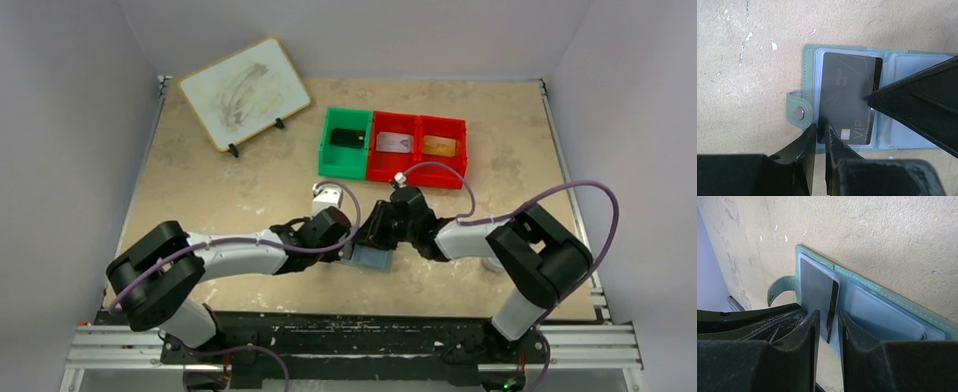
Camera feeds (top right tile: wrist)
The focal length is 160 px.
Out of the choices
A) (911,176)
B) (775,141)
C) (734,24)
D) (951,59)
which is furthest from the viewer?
(775,141)

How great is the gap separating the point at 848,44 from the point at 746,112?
113 millimetres

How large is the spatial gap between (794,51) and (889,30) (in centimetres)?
9.3

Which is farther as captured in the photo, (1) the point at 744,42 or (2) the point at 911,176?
(1) the point at 744,42

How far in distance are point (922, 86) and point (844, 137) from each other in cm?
8.1

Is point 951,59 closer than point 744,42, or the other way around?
point 951,59

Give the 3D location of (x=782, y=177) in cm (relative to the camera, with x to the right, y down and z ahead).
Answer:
(-1.3, 2.2, 4.5)

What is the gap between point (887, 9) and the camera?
0.487 ft

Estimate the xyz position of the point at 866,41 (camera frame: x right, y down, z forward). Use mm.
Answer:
(37, -53, 150)

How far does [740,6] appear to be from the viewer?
0.132 meters

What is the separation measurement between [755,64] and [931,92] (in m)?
0.139

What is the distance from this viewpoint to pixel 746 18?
0.134 meters

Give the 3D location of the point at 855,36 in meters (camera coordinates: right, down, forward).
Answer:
(0.026, -0.057, 0.148)

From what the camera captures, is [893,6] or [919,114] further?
[893,6]

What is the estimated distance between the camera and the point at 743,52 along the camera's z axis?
137 mm

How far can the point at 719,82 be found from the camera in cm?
13.9

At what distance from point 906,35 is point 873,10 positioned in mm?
40

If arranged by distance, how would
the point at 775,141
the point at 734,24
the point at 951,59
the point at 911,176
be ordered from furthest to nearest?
the point at 775,141
the point at 734,24
the point at 951,59
the point at 911,176

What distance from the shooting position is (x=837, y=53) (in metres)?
0.145

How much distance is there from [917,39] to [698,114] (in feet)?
0.710

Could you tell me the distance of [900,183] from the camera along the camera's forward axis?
0.029 m

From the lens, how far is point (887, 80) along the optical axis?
152 mm

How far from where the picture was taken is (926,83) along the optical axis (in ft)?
0.349
